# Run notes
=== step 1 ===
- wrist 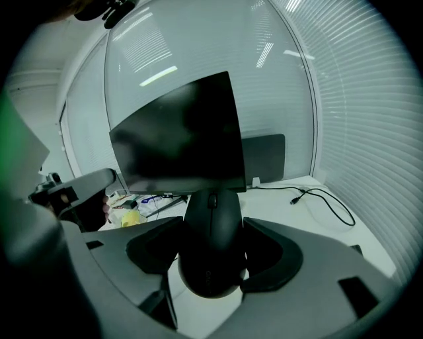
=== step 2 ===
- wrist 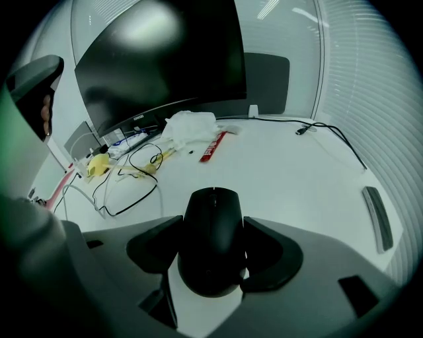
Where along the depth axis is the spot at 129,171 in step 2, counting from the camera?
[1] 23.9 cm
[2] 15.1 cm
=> [1]
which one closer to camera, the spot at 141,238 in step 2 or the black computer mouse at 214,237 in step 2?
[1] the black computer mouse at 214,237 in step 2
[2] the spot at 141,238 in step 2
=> [2]
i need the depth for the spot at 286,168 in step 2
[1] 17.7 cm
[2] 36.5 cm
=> [1]
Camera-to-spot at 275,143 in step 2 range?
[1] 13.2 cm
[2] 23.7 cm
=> [2]
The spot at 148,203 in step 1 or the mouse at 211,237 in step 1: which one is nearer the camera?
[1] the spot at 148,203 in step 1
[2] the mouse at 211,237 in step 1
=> [2]
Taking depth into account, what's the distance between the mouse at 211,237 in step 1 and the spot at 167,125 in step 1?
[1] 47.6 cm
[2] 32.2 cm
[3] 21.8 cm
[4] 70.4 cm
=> [2]
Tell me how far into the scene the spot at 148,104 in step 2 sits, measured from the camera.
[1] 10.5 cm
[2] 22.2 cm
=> [2]
